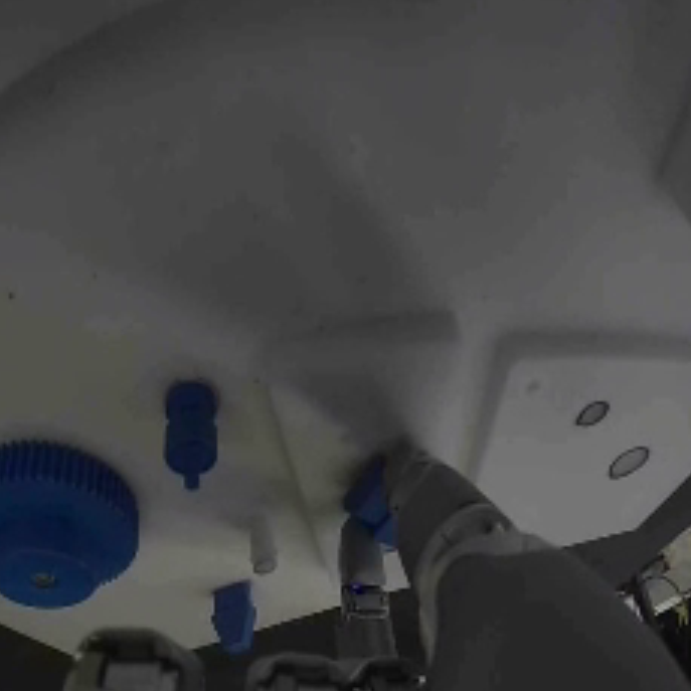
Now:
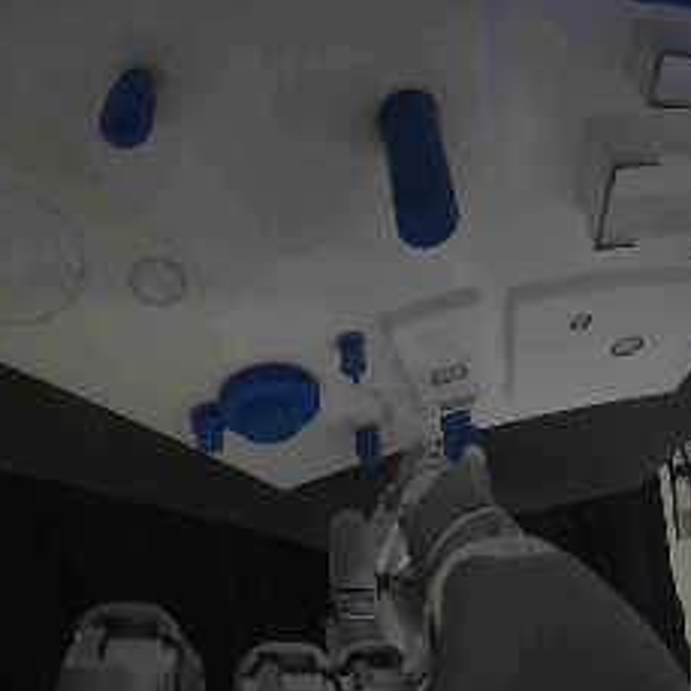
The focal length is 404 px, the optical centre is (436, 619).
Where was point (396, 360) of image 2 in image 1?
[279, 451]
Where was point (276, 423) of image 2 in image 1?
[49, 570]
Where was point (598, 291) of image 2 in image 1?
[628, 360]
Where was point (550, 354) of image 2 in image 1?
[530, 470]
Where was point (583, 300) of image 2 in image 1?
[607, 372]
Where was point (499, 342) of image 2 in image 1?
[458, 443]
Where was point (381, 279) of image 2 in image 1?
[265, 243]
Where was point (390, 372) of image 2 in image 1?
[268, 476]
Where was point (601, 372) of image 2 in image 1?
[578, 503]
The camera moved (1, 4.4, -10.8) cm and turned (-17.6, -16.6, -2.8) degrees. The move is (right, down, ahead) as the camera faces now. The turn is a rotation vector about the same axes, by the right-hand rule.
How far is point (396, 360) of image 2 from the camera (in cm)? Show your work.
In image 1: (279, 451)
Lens distortion: too large to triangulate
Estimated depth ≈ 21.7 cm
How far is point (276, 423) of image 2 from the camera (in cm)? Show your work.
In image 1: (49, 570)
Lens distortion: too large to triangulate
Estimated depth ≈ 21.1 cm
